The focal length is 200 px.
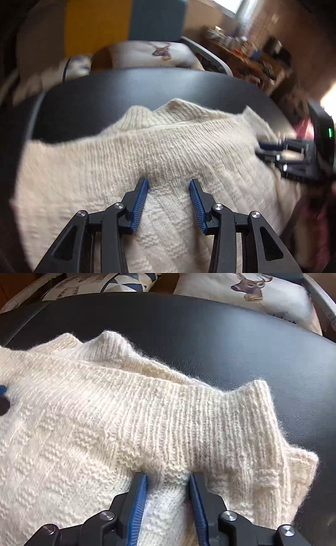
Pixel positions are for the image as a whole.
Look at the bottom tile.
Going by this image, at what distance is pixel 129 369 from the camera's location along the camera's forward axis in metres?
0.181

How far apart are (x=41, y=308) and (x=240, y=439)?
0.517m

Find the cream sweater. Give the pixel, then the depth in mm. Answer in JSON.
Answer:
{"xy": [76, 427], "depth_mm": 135}

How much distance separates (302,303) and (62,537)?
741 millimetres

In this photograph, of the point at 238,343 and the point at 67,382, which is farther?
the point at 238,343

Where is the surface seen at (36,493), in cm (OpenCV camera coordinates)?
(-9.3, 5.7, 10.6)

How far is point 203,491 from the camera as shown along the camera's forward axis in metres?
0.094

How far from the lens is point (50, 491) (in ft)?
0.356

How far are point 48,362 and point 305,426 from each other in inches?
11.36

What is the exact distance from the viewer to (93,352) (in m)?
0.204

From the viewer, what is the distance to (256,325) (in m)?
0.261

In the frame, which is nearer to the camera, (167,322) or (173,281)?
(167,322)

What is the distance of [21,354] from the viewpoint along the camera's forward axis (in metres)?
0.207

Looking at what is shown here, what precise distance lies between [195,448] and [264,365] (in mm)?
152

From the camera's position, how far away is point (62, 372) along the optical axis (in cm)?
18.0

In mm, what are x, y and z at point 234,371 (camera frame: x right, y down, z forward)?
(73, -42, 206)

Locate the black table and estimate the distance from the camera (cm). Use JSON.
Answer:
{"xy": [332, 394], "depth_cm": 18.7}

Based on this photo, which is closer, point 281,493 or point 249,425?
point 281,493

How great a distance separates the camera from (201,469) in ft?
0.392
